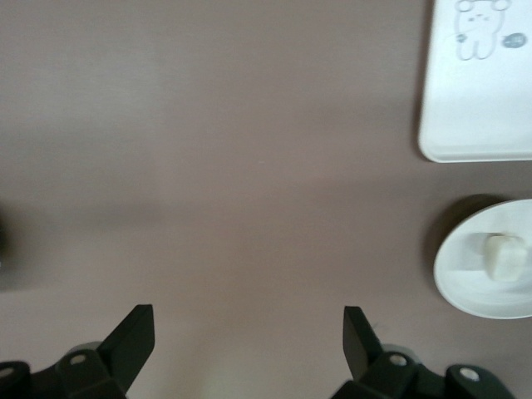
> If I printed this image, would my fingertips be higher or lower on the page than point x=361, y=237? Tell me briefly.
In the image, the fingertips appear lower than point x=361, y=237.
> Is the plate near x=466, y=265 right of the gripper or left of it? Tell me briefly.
The plate lies to the gripper's right.
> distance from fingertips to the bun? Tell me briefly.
Straight-line range from the fingertips to the bun: 41.3 cm.
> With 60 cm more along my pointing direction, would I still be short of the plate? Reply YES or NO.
NO.
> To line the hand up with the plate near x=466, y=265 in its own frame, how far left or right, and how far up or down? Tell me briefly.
You'd move 29.7 cm to the right and 5.4 cm down.
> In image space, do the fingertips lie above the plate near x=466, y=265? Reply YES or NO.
NO.
